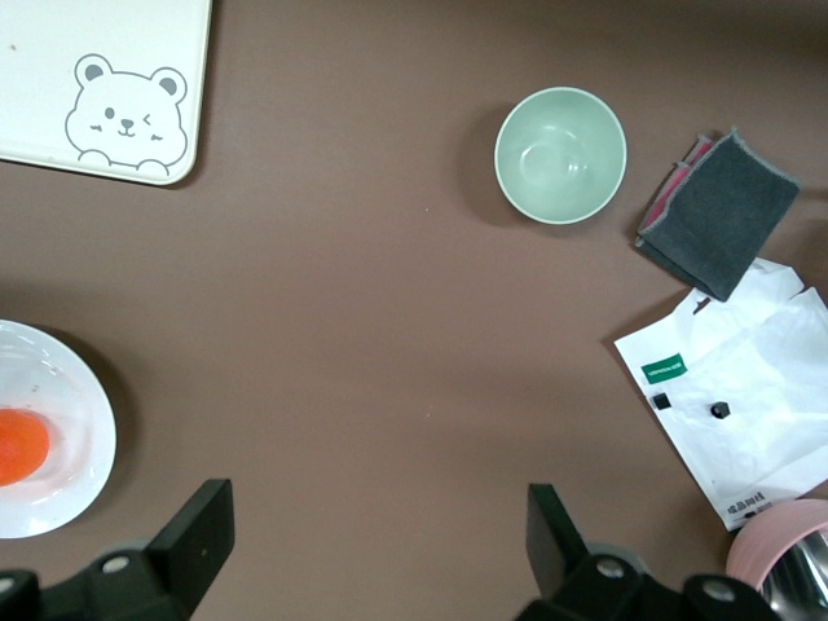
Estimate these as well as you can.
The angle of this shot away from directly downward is 8°.
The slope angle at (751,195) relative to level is 3°.
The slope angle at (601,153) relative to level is 59°.
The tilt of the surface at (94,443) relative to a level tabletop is 30°.
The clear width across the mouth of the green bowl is 108 mm.
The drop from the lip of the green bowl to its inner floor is 42 mm.
